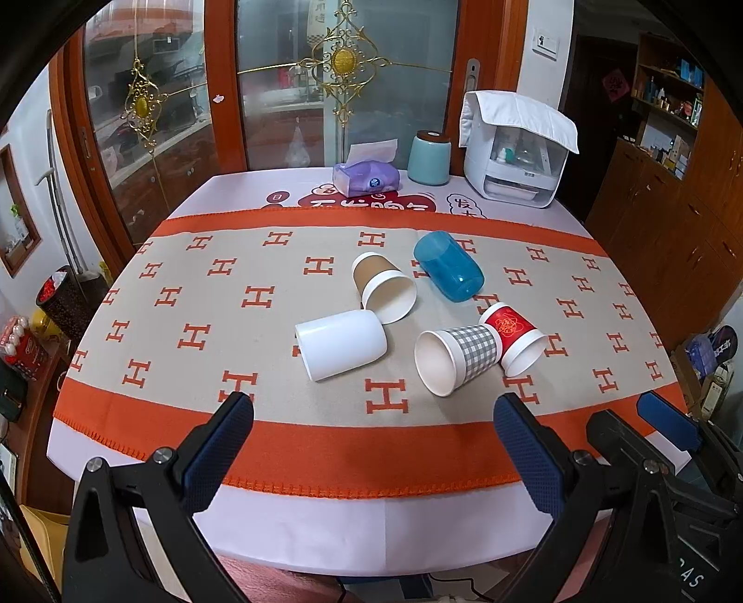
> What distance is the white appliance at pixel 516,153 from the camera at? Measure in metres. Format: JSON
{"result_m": 0.568}
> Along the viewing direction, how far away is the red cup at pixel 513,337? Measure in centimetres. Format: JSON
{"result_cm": 30.2}
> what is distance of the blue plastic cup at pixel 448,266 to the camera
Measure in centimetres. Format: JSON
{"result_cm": 39.4}
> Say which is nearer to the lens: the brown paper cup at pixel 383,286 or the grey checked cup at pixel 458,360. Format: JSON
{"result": "grey checked cup"}
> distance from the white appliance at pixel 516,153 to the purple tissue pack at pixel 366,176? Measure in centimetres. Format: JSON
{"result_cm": 38.9}
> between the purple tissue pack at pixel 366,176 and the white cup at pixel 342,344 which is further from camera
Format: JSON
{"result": "purple tissue pack"}
